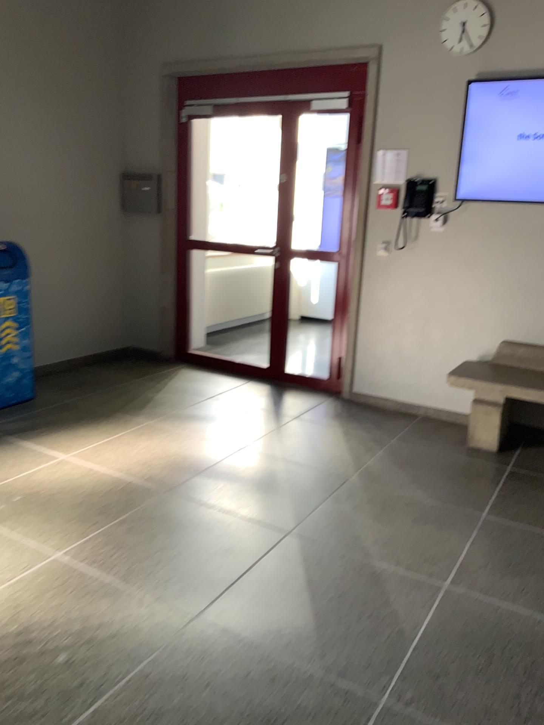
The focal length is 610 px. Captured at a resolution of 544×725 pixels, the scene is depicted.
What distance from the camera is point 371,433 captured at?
396 centimetres

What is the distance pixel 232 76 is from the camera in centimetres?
469

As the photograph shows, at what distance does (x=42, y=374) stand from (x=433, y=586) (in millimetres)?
3541

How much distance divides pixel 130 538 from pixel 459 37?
3.46 meters

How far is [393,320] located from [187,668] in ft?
9.80

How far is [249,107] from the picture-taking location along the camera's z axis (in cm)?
470

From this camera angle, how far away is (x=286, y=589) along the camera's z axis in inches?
90.3

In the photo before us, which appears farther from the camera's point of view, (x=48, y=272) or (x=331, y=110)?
(x=48, y=272)

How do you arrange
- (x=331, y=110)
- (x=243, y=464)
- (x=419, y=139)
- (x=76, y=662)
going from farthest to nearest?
1. (x=331, y=110)
2. (x=419, y=139)
3. (x=243, y=464)
4. (x=76, y=662)

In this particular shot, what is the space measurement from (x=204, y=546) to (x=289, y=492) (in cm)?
65

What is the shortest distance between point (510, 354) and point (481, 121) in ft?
4.74

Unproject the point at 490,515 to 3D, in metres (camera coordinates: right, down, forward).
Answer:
(1.04, 0.74, 2.92)

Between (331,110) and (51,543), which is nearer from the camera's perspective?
(51,543)

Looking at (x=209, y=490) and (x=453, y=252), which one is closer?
(x=209, y=490)

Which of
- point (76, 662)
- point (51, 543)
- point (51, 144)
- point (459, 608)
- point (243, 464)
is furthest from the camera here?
point (51, 144)

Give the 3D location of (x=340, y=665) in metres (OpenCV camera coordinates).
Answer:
(0.21, 0.96, 1.92)

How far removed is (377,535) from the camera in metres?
2.71

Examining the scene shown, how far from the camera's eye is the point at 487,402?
360cm

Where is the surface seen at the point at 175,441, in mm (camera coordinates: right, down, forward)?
(-586, 490, 3656)

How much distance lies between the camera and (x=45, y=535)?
258 centimetres

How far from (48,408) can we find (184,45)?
310 cm

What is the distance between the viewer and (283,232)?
15.4 ft

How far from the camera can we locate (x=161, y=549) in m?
2.51
